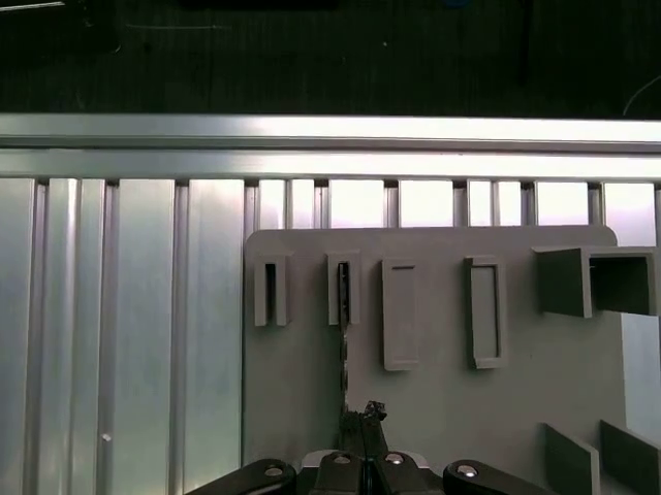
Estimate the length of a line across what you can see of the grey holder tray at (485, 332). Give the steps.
Actual size ≈ 20.9 cm
Edge pixels: (244, 359), (622, 359)
Size in pixels = 622 - 244 = 378 px
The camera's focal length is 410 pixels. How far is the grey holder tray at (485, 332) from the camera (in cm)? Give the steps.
Depth = focal length × actual size / size in pixels = 410 × 20.9 / 378 = 22.7 cm
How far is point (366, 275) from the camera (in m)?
0.222
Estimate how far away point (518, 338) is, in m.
0.224
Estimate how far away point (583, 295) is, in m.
0.188
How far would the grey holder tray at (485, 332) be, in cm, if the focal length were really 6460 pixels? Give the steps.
Depth = focal length × actual size / size in pixels = 6460 × 20.9 / 378 = 357.2 cm
